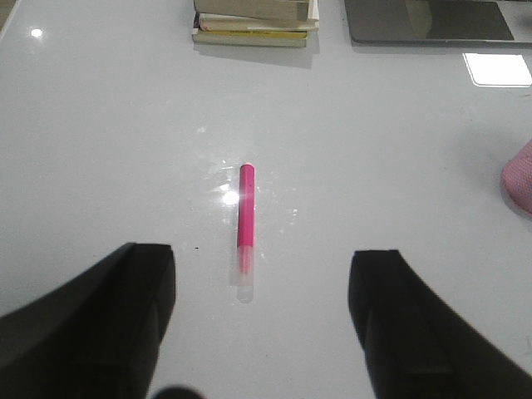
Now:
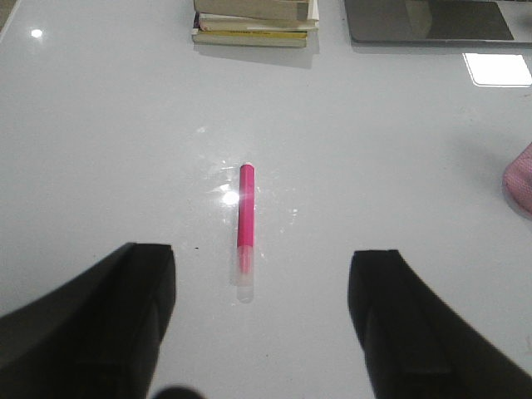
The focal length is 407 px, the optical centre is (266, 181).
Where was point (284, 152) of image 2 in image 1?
[284, 152]
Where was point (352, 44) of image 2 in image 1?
[352, 44]
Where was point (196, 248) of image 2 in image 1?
[196, 248]
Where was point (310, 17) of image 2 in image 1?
[310, 16]
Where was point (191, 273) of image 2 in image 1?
[191, 273]
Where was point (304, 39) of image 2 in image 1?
[304, 39]
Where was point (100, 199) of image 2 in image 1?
[100, 200]
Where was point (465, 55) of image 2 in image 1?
[465, 55]
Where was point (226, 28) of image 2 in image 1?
[226, 28]
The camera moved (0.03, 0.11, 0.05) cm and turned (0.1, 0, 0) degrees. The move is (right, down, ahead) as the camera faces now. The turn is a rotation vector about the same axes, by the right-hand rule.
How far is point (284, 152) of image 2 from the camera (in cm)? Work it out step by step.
In image 1: (284, 152)
Lens distortion: small
With the camera's turn undone = (284, 152) rotated by (-0.1, 0, 0) degrees = (284, 153)
Parallax in y = 153 - 152 = 1 px, too small to triangulate
Depth: about 45.9 cm
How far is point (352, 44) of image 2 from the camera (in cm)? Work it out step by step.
In image 1: (352, 44)
Lens distortion: small
With the camera's turn undone = (352, 44) rotated by (-0.1, 0, 0) degrees = (352, 45)
Parallax in y = 45 - 44 = 1 px, too small to triangulate
Depth: about 55.7 cm
